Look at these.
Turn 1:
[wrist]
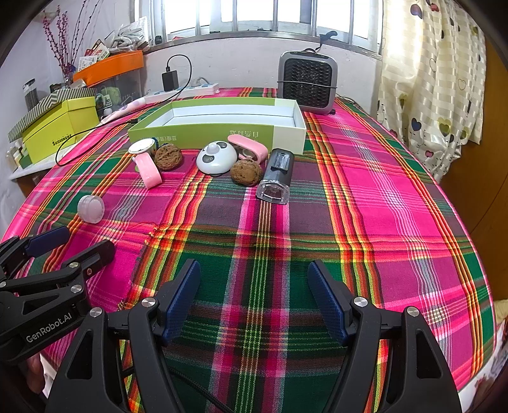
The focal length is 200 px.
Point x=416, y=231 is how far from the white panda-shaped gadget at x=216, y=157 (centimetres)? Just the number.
21.7
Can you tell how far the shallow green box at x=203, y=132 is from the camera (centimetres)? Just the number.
21.5
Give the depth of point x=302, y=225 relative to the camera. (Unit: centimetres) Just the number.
15.0
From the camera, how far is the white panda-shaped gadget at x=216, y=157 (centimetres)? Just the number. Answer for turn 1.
19.1
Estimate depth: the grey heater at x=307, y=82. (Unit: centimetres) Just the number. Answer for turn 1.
30.2
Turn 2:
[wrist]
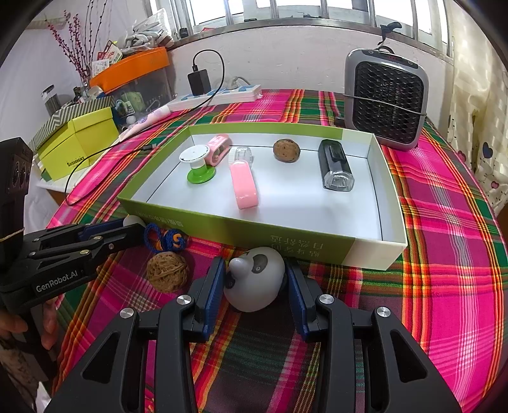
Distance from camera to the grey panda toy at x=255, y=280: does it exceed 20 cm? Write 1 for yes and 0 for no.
0
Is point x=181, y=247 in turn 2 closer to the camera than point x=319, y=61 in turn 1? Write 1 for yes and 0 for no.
1
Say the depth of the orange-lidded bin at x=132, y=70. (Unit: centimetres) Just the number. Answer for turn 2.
35.8
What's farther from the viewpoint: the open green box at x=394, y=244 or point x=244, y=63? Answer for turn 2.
point x=244, y=63
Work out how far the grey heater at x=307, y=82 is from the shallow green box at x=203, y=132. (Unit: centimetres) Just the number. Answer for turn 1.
24.0
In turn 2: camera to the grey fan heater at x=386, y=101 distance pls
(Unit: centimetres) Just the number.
16.9
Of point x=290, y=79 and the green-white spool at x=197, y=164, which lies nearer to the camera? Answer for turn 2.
green-white spool at x=197, y=164
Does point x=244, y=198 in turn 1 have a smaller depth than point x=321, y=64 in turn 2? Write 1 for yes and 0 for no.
1
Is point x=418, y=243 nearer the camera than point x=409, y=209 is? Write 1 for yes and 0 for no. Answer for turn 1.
1
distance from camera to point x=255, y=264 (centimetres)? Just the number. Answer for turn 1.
12.6
